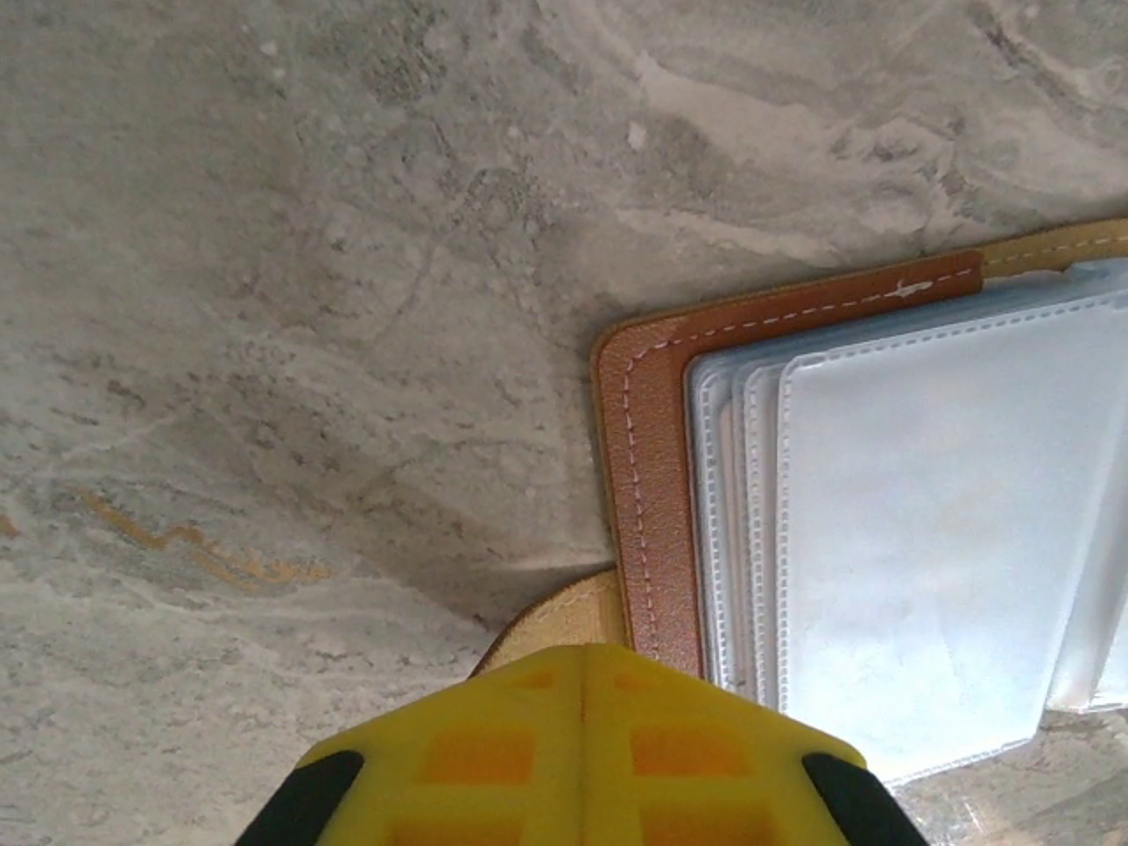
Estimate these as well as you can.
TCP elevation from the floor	0.021 meters
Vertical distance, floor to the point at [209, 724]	0.000 meters
